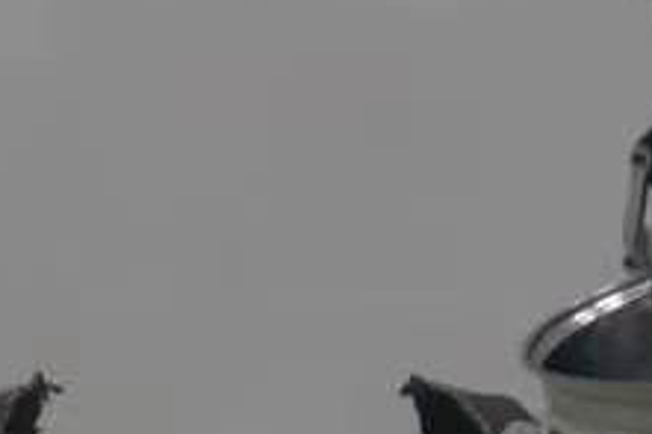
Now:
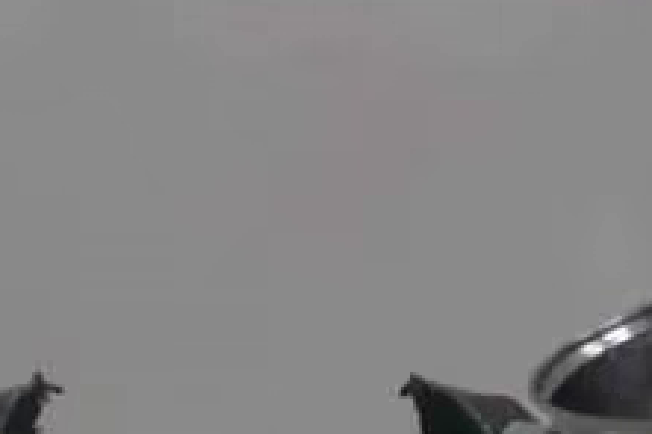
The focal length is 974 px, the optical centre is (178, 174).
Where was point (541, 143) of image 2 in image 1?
[534, 114]
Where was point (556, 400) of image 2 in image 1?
[548, 365]
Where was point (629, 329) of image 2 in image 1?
[621, 296]
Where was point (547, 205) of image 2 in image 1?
[540, 176]
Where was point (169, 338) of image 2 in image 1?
[166, 307]
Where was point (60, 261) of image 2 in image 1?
[57, 231]
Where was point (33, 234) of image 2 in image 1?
[31, 204]
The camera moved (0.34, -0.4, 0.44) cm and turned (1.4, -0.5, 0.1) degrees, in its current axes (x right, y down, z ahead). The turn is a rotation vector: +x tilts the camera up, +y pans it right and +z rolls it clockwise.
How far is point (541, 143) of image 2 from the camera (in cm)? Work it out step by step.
In image 1: (534, 114)
Lens distortion: small
With the camera's turn undone = (534, 114) rotated by (-1.4, 0.5, -0.1) degrees = (543, 137)
Parallax in y = 137 - 143 = -6 px, too small to triangulate
Depth by eye ≈ 67.9 cm
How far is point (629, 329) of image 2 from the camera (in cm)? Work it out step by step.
In image 1: (621, 296)
Lens distortion: small
With the camera's turn undone = (621, 296) rotated by (-1.4, 0.5, -0.1) degrees = (633, 320)
Parallax in y = 320 - 329 = -9 px, too small to triangulate
Depth by eye ≈ 48.2 cm
